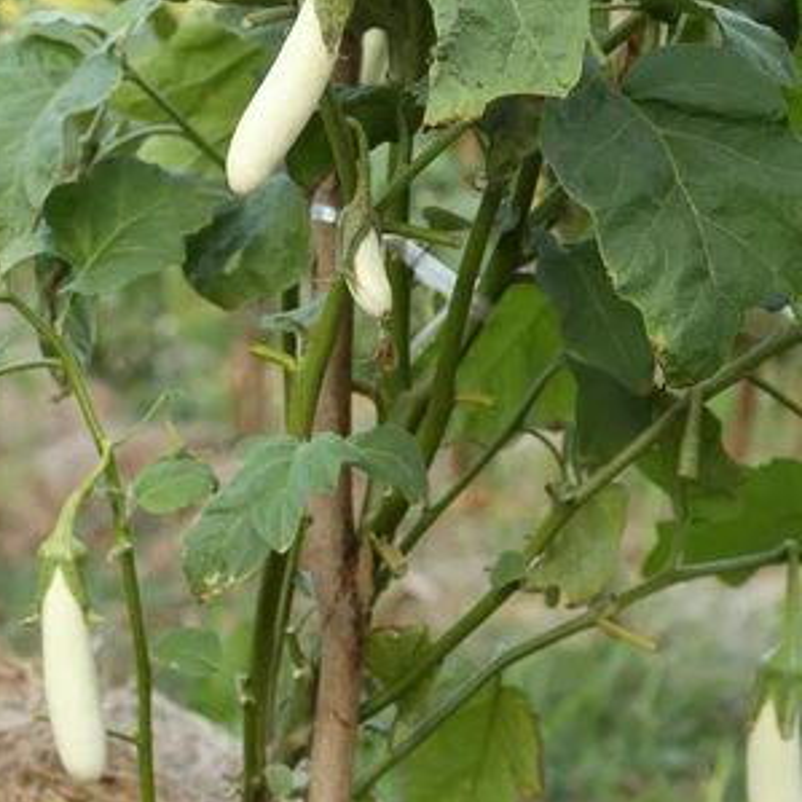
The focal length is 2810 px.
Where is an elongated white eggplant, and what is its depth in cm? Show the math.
Position in the image: (71, 679)
Endpoints: (57, 564), (84, 781)
Apparent size = √((84 − 57)² + (781 − 564)²) = 219 px
Physical size ≈ 11.5 cm
Distance = focal length × physical size / apparent size = 2810 × 11.5 / 219 = 147.6 cm
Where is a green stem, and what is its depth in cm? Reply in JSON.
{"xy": [127, 594], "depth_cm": 152.1}
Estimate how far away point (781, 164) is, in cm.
140.2
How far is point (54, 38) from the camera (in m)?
1.699
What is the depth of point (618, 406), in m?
1.621
